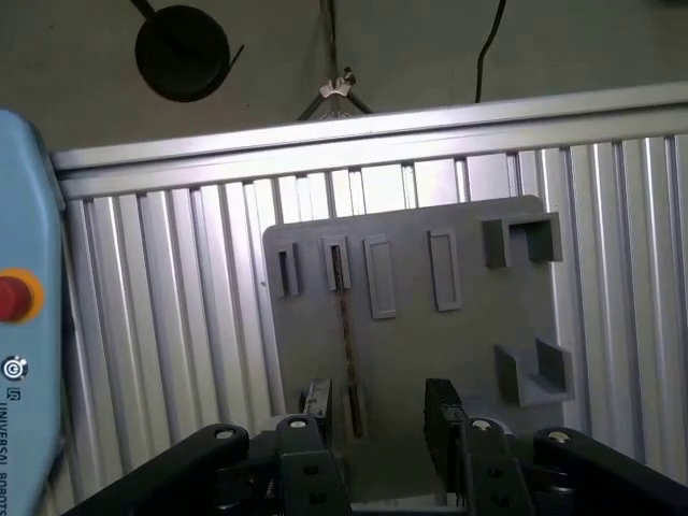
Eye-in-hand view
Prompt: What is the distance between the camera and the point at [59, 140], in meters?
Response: 1.107 m

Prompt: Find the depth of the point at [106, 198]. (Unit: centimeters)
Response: 31.1 cm

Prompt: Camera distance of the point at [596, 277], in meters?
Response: 0.320 m

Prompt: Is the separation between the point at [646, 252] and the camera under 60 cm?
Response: yes

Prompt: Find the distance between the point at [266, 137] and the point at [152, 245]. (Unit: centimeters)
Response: 11.7 cm

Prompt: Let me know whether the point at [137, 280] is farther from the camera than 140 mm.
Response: yes

